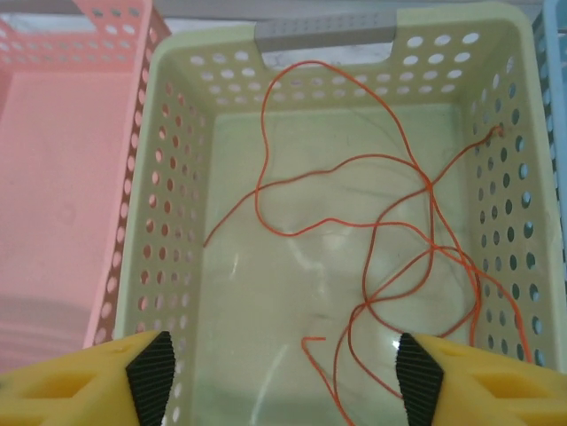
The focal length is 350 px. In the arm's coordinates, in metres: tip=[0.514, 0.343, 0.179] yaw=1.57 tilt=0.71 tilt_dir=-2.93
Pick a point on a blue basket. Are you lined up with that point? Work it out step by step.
Blue basket: pixel (550, 26)
Spot straight below the gripper: (326, 319)
Gap right in the image ≈ 0.120 m
Gap up in the image ≈ 0.144 m
Image right, in the arm's axes = (cos(yaw), sin(yaw)) = (cos(1.57), sin(1.57)) = (0.001, 1.000)
Image up, in the arm's axes = (-sin(yaw), cos(yaw)) = (-1.000, 0.001)
Move = gap right * image right + gap up * image up = 0.120 * (0.001, 1.000) + 0.144 * (-1.000, 0.001) = (-0.144, 0.120) m
Target = tip + move = (0.514, 0.343) + (-0.144, 0.120) = (0.370, 0.463) m
Distance to move = sqrt((-0.144)^2 + 0.120^2) = 0.187 m
Lined up (within 0.02 m)? 0.187 >= 0.02, so no
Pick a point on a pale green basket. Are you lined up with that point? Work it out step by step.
Pale green basket: pixel (239, 305)
Spot straight below the gripper: (326, 319)
Gap right in the image ≈ -0.062 m
Gap up in the image ≈ 0.009 m
Image right, in the arm's axes = (cos(yaw), sin(yaw)) = (cos(1.57), sin(1.57)) = (0.001, 1.000)
Image up, in the arm's axes = (-sin(yaw), cos(yaw)) = (-1.000, 0.001)
Move = gap right * image right + gap up * image up = -0.062 * (0.001, 1.000) + 0.009 * (-1.000, 0.001) = (-0.009, -0.062) m
Target = tip + move = (0.514, 0.343) + (-0.009, -0.062) = (0.505, 0.281) m
Distance to move = sqrt((-0.009)^2 + (-0.062)^2) = 0.063 m
Lined up (within 0.02 m)? 0.063 >= 0.02, so no
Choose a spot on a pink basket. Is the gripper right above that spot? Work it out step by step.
Pink basket: pixel (73, 86)
Spot straight below the gripper: (326, 319)
Gap right in the image ≈ -0.223 m
Gap up in the image ≈ 0.203 m
Image right, in the arm's axes = (cos(yaw), sin(yaw)) = (cos(1.57), sin(1.57)) = (0.001, 1.000)
Image up, in the arm's axes = (-sin(yaw), cos(yaw)) = (-1.000, 0.001)
Move = gap right * image right + gap up * image up = -0.223 * (0.001, 1.000) + 0.203 * (-1.000, 0.001) = (-0.203, -0.223) m
Target = tip + move = (0.514, 0.343) + (-0.203, -0.223) = (0.311, 0.120) m
Distance to move = sqrt((-0.203)^2 + (-0.223)^2) = 0.302 m
Lined up (within 0.02 m)? 0.302 >= 0.02, so no
